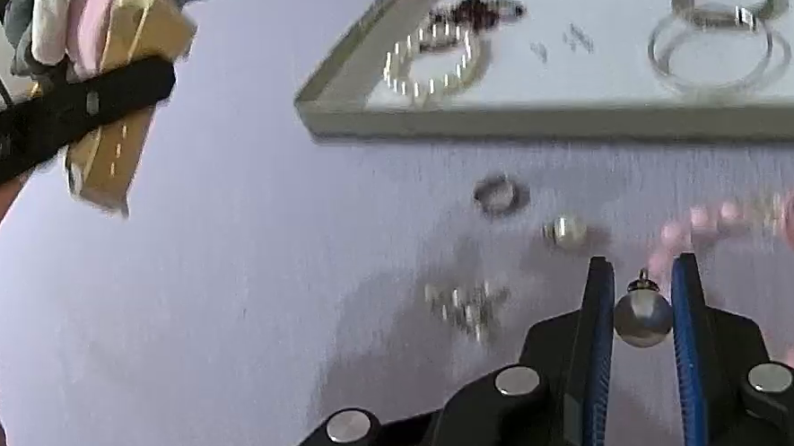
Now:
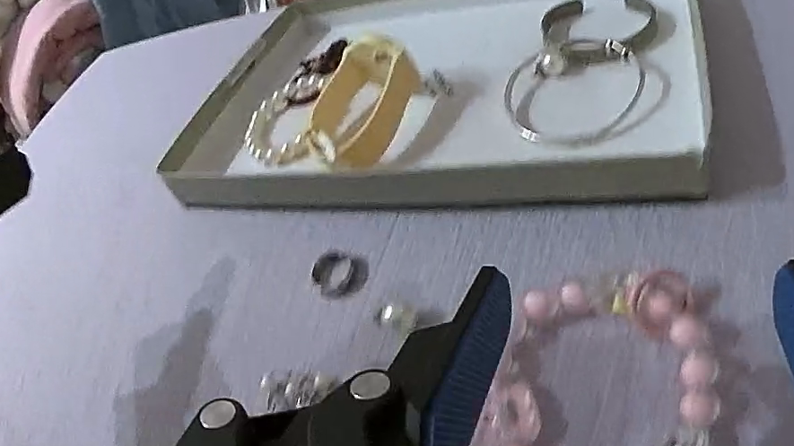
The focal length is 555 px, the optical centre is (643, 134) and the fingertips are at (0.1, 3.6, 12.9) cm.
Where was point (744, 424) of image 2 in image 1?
out of view
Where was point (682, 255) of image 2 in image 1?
out of view
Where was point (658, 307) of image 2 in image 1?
out of view
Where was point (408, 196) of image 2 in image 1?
[560, 130]
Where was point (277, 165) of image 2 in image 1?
[423, 100]
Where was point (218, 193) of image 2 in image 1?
[357, 124]
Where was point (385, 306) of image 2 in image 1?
[556, 220]
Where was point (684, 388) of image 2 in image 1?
out of view
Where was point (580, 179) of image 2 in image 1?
[722, 121]
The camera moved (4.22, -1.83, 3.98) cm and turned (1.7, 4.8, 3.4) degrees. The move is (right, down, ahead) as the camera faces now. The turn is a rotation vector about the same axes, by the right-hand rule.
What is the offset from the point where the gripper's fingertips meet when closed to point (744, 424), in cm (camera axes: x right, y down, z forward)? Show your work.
Match in image 1: out of view, so can't triangulate
Estimated depth ≈ 14.8 cm
Right of the camera ≈ 3.0 cm
Down from the camera ≈ 8.7 cm
From the fingertips = (right, down, depth) - fingertips = (3.0, 8.7, 14.8) - (0.1, 3.6, 12.9) = (2.9, 5.1, 1.9) cm
Between the fingers? no
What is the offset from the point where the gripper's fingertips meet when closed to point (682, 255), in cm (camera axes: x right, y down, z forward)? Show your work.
Match in image 1: out of view, so can't triangulate
Estimated depth ≈ 19.8 cm
Right of the camera = (x - centre x) · depth / focal length = (682 - 643) · 19.8 / 555 = 1.4 cm
Down from the camera = (y - centre y) · depth / focal length = (255 - 134) · 19.8 / 555 = 4.3 cm
From the fingertips = (right, down, depth) - fingertips = (1.4, 4.3, 19.8) - (0.1, 3.6, 12.9) = (1.3, 0.7, 6.9) cm
Between the fingers? no
